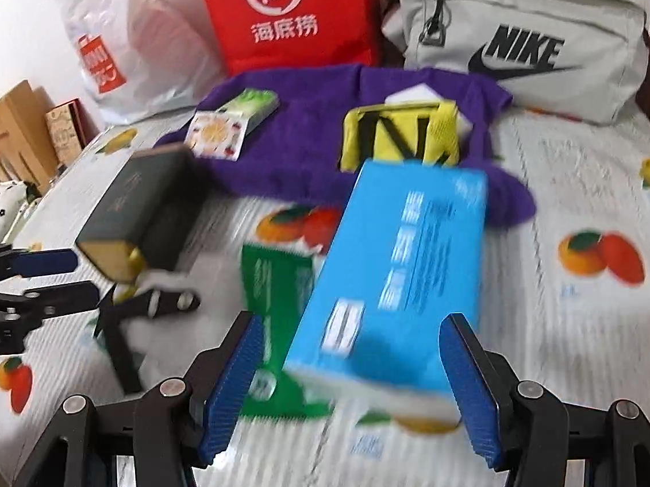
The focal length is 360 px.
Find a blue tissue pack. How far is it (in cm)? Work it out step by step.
Pixel: (403, 266)
Edge pixels: (321, 270), (477, 301)
Size in the image = √((477 - 321)² + (301 - 270)²) = 159 px
Physical size ≈ 8.4 cm
Distance from the camera = focal length × physical size / size in the image = 360 × 8.4 / 159 = 19.0 cm
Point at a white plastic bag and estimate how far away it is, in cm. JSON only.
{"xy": [147, 64], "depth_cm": 40.3}
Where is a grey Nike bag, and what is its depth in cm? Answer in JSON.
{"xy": [566, 43], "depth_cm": 31.2}
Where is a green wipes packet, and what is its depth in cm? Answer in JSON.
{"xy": [279, 279], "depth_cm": 24.0}
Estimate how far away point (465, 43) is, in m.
0.356
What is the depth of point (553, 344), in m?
0.194
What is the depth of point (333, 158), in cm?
33.6
